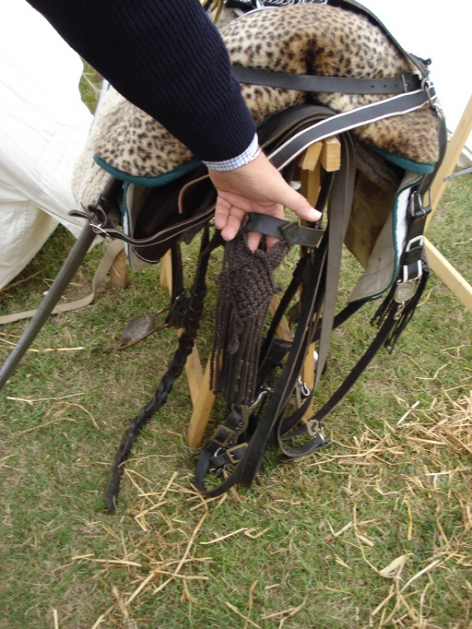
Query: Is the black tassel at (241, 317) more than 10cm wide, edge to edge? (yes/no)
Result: No
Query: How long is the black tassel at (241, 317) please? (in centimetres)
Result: 26.1cm
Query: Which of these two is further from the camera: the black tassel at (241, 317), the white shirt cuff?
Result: The black tassel
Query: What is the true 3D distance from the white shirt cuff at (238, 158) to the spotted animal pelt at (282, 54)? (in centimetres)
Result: 17.7cm
